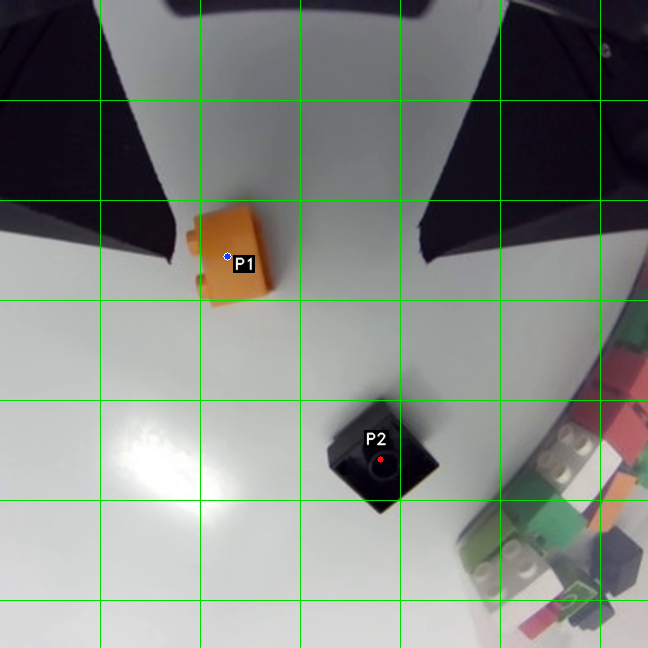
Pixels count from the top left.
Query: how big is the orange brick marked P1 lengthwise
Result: It's 31 millimeters long.
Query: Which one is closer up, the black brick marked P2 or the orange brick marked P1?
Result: That would be the orange brick.
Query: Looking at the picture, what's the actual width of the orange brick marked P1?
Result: Just about 21 millimeters.
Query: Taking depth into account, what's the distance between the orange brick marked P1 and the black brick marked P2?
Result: 101 millimeters or so.
